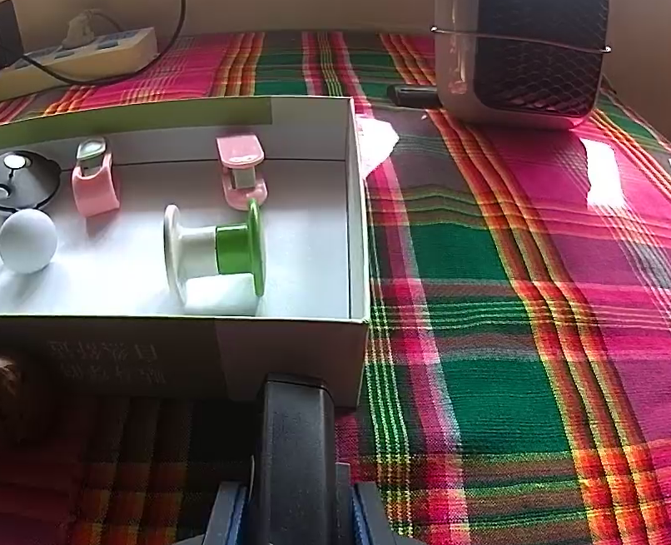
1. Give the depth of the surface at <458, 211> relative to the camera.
9.0 in
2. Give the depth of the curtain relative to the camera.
Can't see any curtain
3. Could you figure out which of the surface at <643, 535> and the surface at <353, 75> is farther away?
The surface at <353, 75>
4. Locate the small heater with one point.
<519, 37>
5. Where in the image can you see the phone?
No phone in view
